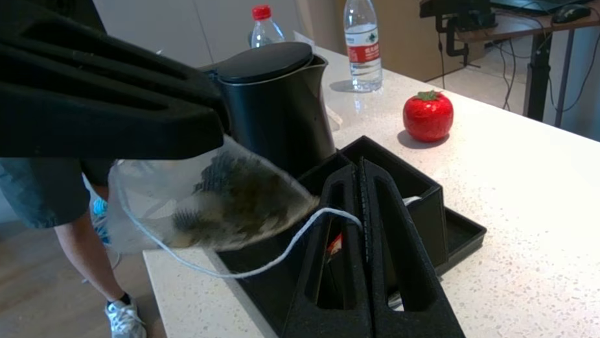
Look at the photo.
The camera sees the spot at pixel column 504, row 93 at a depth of 64 in.
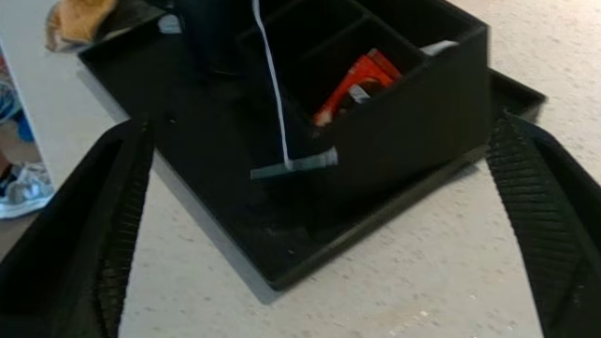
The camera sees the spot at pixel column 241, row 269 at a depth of 15 in.
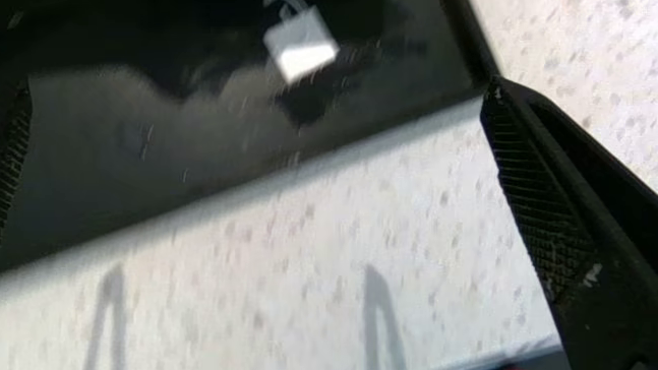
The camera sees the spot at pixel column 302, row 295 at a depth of 10 in.
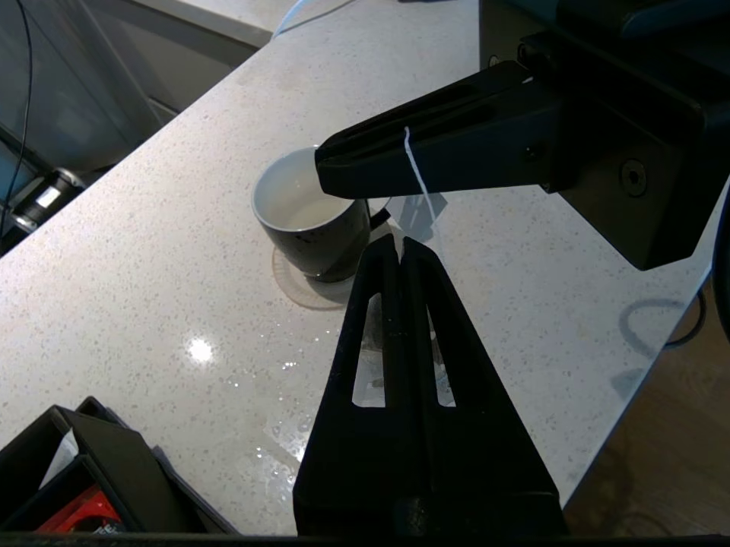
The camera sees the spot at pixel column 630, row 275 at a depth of 16 in.
